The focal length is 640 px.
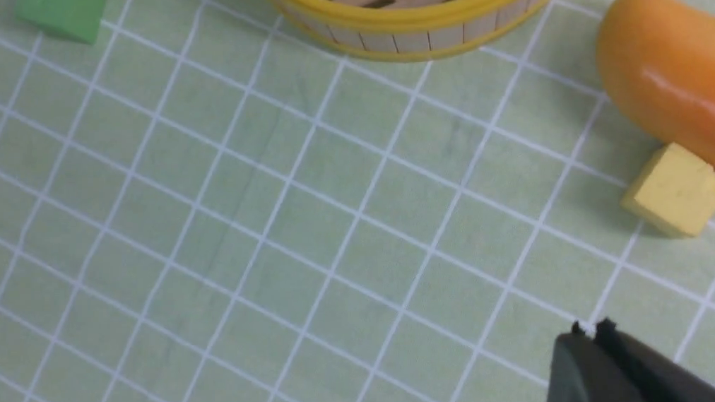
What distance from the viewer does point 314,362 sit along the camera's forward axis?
38.7 cm

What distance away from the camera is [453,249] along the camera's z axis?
1.239ft

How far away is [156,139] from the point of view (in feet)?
1.357

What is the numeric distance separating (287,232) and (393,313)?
82 mm

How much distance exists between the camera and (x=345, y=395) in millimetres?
383

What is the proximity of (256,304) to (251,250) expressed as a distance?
0.112 feet

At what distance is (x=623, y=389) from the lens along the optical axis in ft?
0.300

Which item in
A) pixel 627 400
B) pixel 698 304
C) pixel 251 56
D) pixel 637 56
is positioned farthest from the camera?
pixel 251 56

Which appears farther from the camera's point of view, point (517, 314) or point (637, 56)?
point (517, 314)

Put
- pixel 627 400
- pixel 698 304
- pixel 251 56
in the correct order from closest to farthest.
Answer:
1. pixel 627 400
2. pixel 698 304
3. pixel 251 56

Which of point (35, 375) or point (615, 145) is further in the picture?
point (35, 375)

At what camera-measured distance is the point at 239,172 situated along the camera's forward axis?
403 millimetres

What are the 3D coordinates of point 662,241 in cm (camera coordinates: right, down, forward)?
(16.8, 2.3, 35.9)

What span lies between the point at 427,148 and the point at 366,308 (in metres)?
0.102

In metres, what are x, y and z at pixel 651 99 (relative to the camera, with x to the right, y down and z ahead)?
(0.144, -0.050, 0.323)

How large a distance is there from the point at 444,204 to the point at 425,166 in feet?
0.083

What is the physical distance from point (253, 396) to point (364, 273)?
0.104 meters

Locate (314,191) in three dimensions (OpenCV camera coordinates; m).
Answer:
(-0.027, -0.006, 0.394)

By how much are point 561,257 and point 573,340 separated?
10.77 inches

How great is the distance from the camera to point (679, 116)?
31.9cm

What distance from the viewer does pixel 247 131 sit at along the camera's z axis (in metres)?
0.403

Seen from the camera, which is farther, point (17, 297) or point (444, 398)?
point (17, 297)

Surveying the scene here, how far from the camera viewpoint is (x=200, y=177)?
0.407 m
